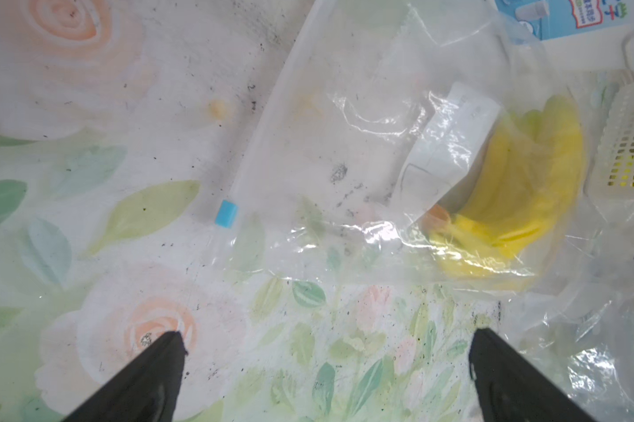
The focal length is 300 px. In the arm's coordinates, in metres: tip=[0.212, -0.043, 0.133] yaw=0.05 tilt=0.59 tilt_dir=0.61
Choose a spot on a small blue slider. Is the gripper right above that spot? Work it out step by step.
Small blue slider: at (226, 214)
Going straight down, the gripper lands at: (240, 231)
Offset right in the picture ≈ -0.009 m
Offset up in the picture ≈ 0.014 m
Picture right, in the arm's axes = (cos(yaw), sin(yaw)) = (cos(0.05), sin(0.05)) = (0.999, 0.050)
Picture up, in the arm's axes = (-sin(yaw), cos(yaw)) = (-0.050, 0.999)
Move = offset right × picture right + offset up × picture up = -0.009 × (0.999, 0.050) + 0.014 × (-0.050, 0.999) = (-0.010, 0.014) m
Target = tip + move = (0.212, -0.043) + (-0.010, 0.014) = (0.202, -0.029) m
Distance to move = √((-0.010)² + 0.014²) = 0.017 m
Lined up (within 0.02 m)? 0.017 < 0.02, so yes
